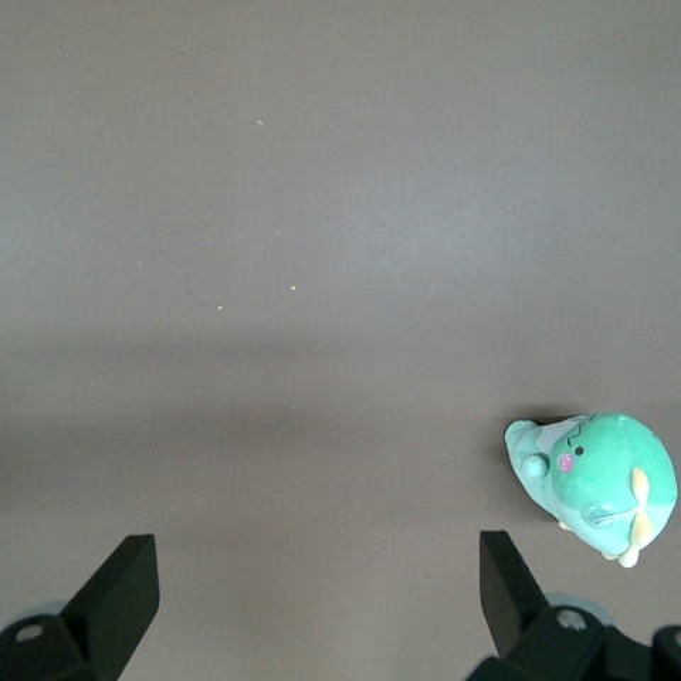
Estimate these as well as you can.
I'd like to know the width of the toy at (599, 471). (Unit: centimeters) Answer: About 11.4 centimeters.
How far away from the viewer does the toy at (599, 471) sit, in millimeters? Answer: About 460 millimeters.
